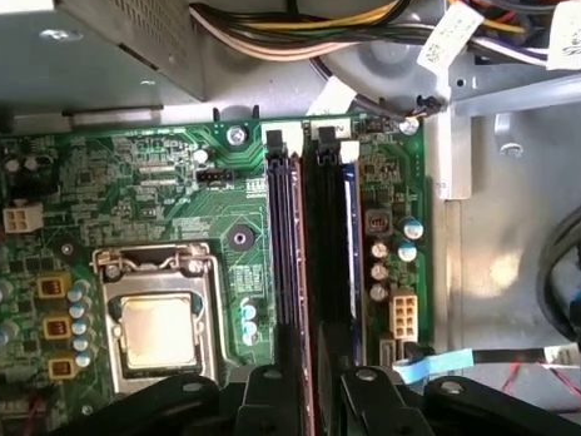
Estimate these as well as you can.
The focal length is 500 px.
How far does the silver processor near (160, 330) sit from the point at (35, 198)? Report lengths in centimetres. No need to be exact.
=> 8
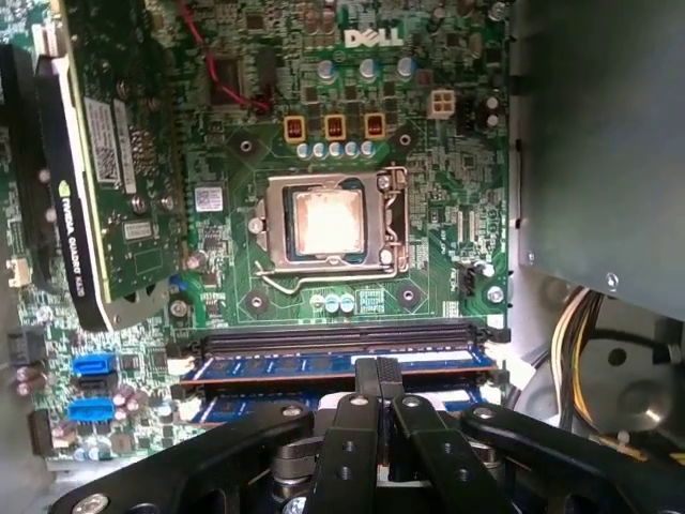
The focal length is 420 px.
How far does the square silver processor near (330, 224) sit from the motherboard near (428, 172)? Report lengths in centimetres. No need to be exact.
=> 5
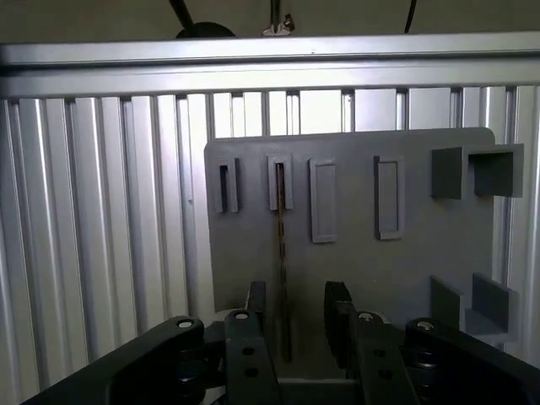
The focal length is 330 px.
How far does the holder plate near (355, 252) sit from the point at (168, 171)? Report lengths in centimetres. No need to be exact.
=> 15
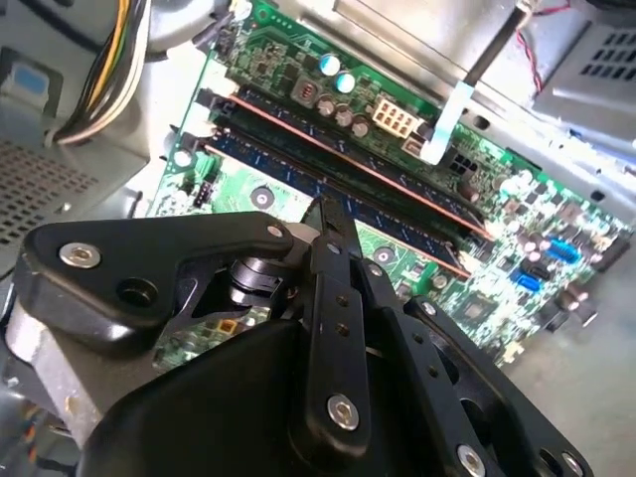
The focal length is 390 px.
How far does the point at (571, 64) sit from the white connector near (397, 121)? Report lengths in centimetres. No need to be exact.
=> 9
